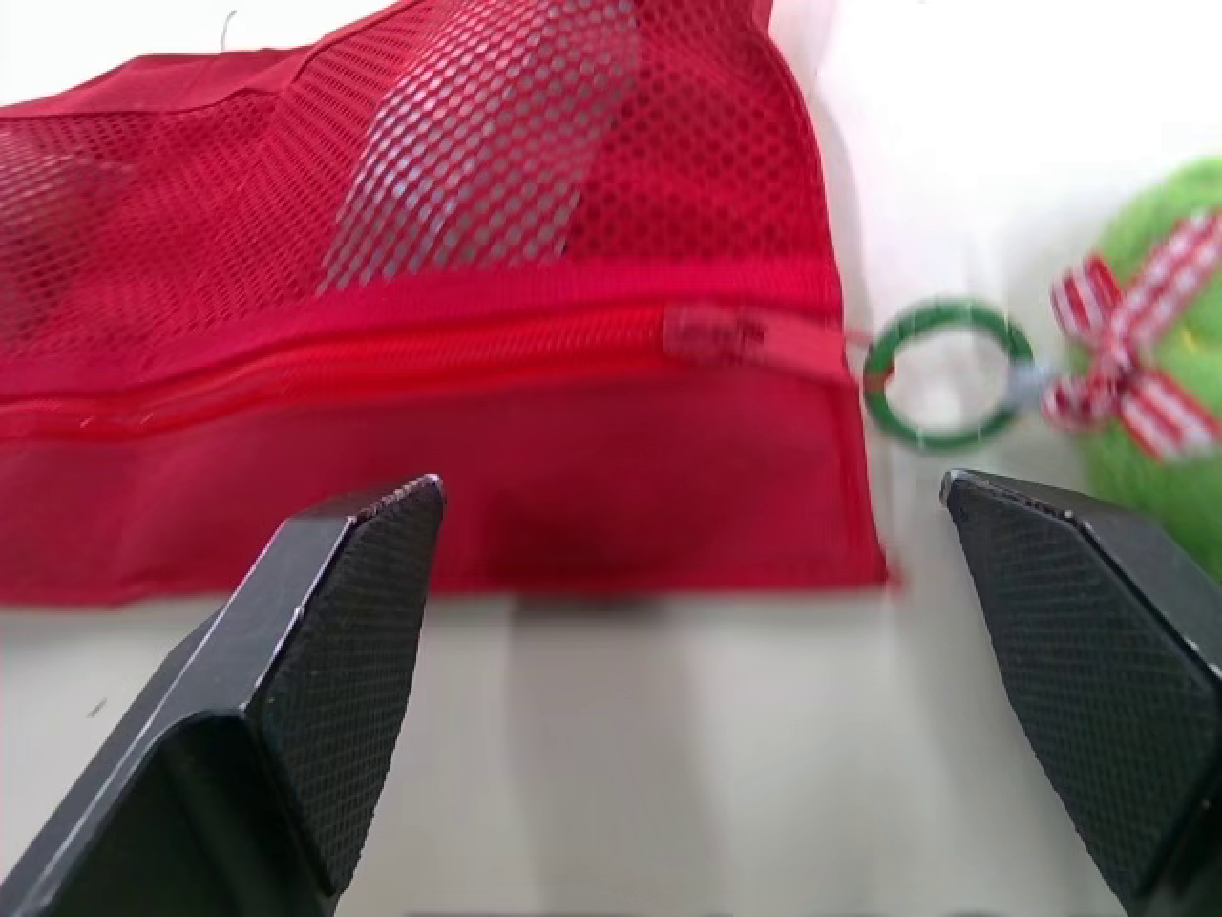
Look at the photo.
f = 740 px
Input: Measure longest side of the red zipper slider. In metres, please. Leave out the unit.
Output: 0.025
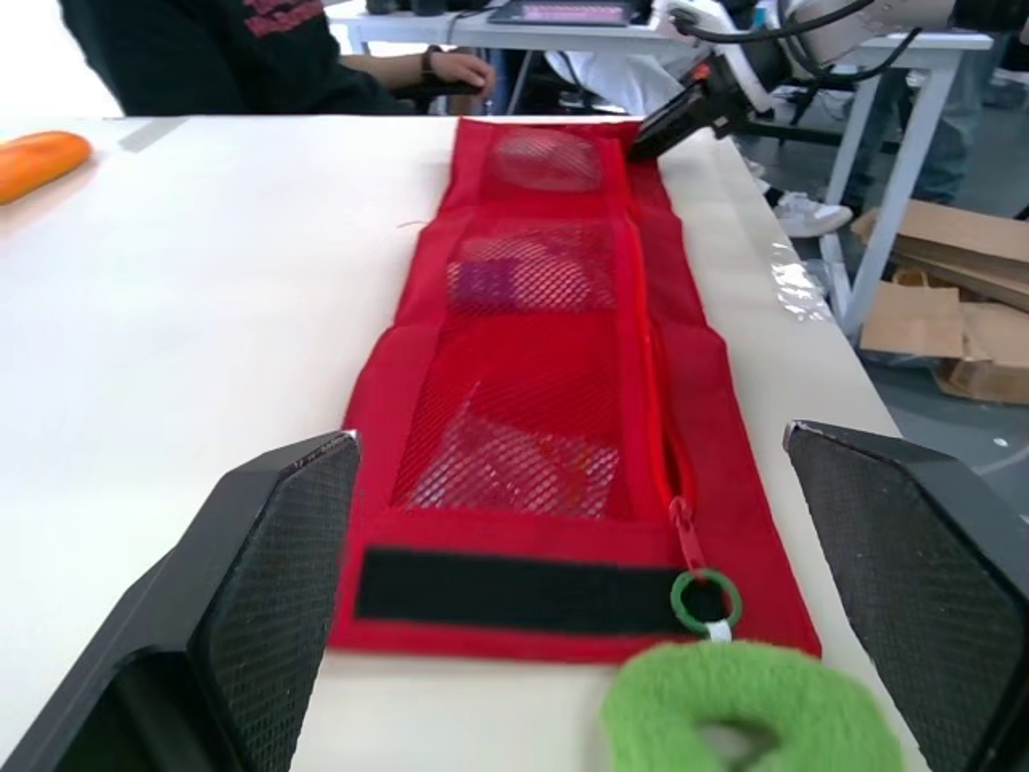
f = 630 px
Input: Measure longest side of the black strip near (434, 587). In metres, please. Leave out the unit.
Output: 0.104
